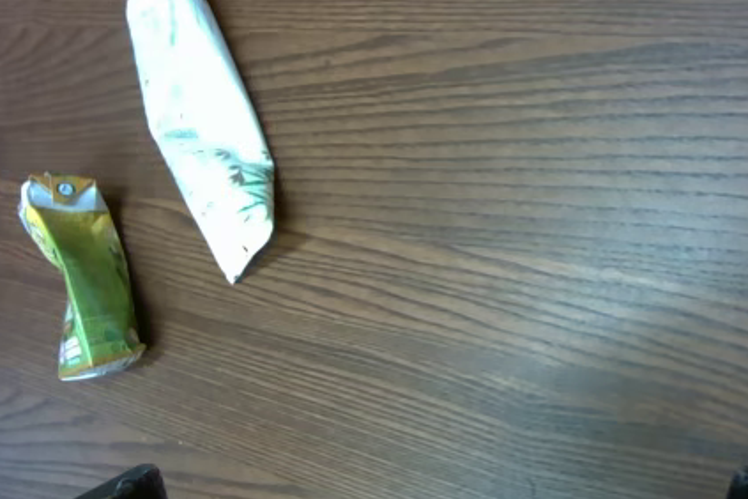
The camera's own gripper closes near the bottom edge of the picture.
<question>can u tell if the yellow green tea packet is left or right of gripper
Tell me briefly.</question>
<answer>Confirmed: left.</answer>
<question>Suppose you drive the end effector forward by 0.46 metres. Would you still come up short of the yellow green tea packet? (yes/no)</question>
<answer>No.</answer>
